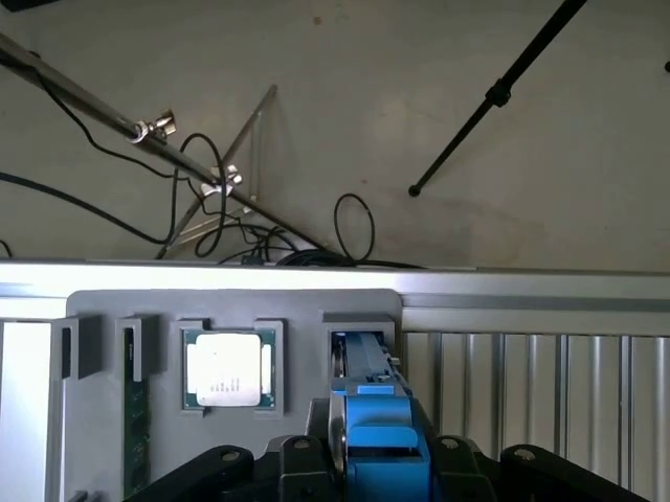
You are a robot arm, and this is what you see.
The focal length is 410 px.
Where along the depth axis is the processor chip located at x=231, y=368, counting from the camera, in millimetres?
236 mm
Figure out whether the grey holder located at x=105, y=313 or the surface at x=553, y=462 is nearer the camera.
the surface at x=553, y=462
The surface at x=61, y=213 is how far from the camera, in millimetres?
1097 mm
Let me check the distance from the grey holder located at x=105, y=313 to the processor chip located at x=231, y=368. (in millimetres)
87 mm
Am I right that the surface at x=36, y=400 is closer to the camera than the surface at x=153, y=20, or not?
yes
